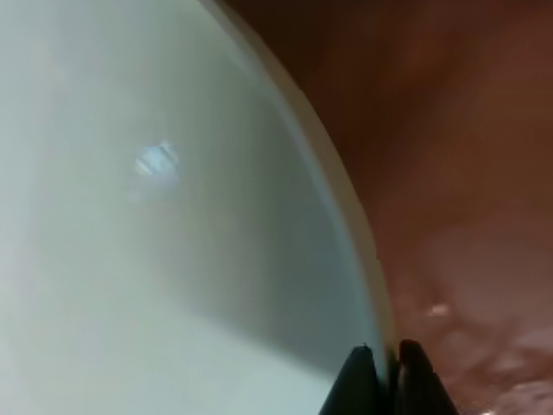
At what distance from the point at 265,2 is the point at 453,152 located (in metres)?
0.106

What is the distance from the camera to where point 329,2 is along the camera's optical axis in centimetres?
24.0

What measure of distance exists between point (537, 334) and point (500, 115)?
8.9 cm

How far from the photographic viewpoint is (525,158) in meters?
0.214

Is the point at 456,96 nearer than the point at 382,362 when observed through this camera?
No

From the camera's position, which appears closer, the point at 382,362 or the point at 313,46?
the point at 382,362

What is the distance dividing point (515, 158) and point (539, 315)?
0.210 feet

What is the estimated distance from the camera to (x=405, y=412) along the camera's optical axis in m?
0.071

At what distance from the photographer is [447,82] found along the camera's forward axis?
223mm

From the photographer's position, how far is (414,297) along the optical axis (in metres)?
0.240

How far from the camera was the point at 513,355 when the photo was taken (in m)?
0.225

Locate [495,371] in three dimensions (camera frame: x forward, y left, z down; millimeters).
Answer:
(229, -90, 68)

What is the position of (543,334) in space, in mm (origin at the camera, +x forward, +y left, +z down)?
(218, -107, 51)

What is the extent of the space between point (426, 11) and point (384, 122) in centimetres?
4.9

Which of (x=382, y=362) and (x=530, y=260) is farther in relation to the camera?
(x=530, y=260)

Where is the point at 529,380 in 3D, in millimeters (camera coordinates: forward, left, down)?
(224, -103, 71)

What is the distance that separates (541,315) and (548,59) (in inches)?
4.00

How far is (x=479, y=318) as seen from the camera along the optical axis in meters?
0.229

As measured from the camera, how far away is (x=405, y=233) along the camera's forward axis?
0.238 m

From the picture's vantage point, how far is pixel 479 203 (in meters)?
0.224

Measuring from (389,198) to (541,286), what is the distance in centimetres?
7.1
